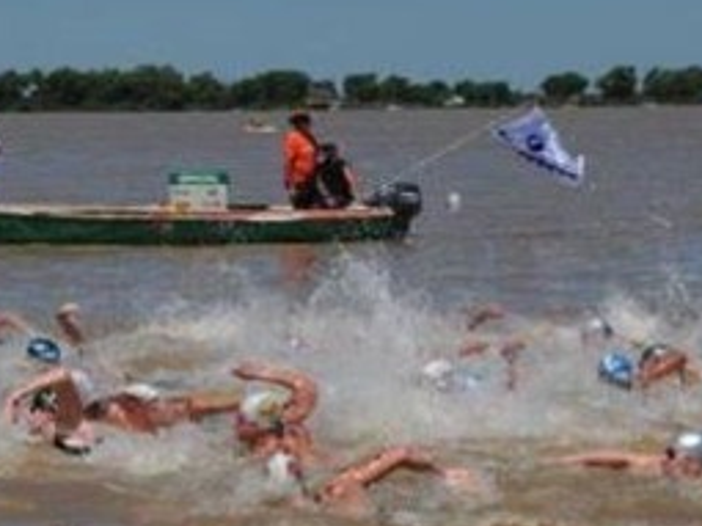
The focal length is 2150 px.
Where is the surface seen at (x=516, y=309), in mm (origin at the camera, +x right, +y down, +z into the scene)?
(1638, 467, 21503)

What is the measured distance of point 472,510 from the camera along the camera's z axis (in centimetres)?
1079

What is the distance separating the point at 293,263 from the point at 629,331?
734cm

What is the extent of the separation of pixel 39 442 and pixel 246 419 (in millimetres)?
1451

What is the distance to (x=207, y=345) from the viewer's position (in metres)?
18.2

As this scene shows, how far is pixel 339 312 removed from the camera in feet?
64.7

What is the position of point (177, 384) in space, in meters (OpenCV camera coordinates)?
(-1.30, 0.91, 16.15)

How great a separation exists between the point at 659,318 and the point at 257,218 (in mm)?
7757

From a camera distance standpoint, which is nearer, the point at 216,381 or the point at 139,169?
the point at 216,381

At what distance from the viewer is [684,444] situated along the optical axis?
11367 mm

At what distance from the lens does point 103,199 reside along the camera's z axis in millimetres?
40013

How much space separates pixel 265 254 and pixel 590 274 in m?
4.12

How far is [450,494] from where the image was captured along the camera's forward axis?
36.7ft

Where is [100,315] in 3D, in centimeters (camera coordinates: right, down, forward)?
(-243, 50, 2079)

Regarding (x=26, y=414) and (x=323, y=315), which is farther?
(x=323, y=315)

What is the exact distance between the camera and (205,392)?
50.6 feet

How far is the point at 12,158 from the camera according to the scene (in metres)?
63.8

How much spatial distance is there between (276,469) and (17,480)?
1553 millimetres

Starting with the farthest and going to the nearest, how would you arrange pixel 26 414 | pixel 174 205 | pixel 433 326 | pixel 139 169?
pixel 139 169
pixel 174 205
pixel 433 326
pixel 26 414

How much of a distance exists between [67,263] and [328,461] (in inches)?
544

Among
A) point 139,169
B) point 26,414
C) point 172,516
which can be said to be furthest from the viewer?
point 139,169

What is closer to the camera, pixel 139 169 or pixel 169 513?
pixel 169 513

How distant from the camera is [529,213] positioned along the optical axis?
119 feet
